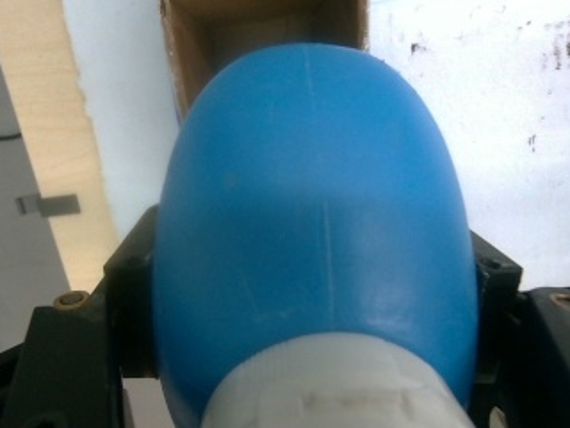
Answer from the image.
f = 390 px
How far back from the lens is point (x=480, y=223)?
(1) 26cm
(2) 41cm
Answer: (2) 41cm
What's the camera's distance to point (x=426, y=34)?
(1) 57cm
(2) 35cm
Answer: (2) 35cm
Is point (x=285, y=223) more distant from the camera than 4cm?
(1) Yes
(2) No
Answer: (1) Yes
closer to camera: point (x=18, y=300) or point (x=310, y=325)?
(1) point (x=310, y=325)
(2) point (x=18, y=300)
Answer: (1) point (x=310, y=325)
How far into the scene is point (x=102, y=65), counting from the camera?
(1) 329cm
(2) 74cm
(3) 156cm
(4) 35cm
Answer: (4) 35cm
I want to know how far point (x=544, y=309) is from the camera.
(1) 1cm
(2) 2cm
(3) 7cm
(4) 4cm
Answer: (3) 7cm
